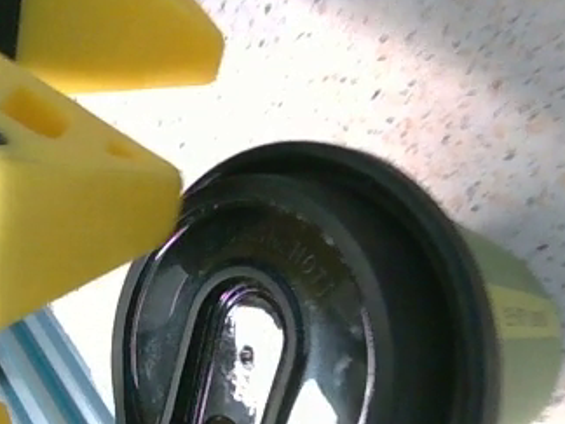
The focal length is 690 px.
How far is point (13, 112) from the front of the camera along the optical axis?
103 mm

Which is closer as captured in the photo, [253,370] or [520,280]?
[253,370]

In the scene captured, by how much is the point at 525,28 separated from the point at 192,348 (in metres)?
0.163

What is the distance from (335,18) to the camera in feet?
0.909

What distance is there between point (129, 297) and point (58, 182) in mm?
61

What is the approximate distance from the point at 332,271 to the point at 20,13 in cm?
12.1

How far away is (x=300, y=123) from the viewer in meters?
0.281

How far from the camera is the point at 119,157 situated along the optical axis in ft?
0.354

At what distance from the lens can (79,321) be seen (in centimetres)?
34.8

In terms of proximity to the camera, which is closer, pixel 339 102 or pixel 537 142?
pixel 537 142

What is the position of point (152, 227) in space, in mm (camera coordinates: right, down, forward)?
(-22, 3, 118)

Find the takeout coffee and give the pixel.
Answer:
[309, 365]

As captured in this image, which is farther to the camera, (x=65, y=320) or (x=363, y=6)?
(x=65, y=320)

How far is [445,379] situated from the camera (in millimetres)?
119

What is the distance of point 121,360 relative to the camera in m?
0.151

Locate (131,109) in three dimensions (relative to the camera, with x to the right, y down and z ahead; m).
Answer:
(-0.077, -0.052, 0.346)

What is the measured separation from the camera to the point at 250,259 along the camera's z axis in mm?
131

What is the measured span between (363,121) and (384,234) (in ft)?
0.480
